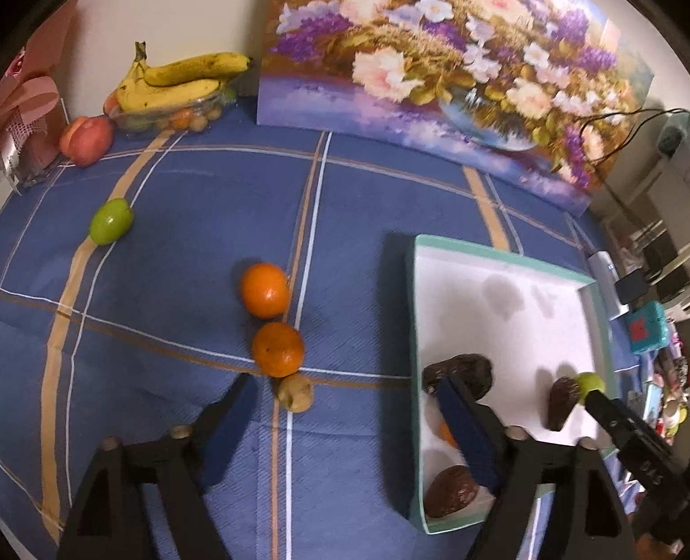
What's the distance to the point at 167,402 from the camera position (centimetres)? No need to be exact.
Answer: 15 cm.
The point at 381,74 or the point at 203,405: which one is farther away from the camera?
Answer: The point at 381,74.
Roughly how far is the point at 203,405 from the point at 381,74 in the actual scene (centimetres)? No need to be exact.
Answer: 38 cm.
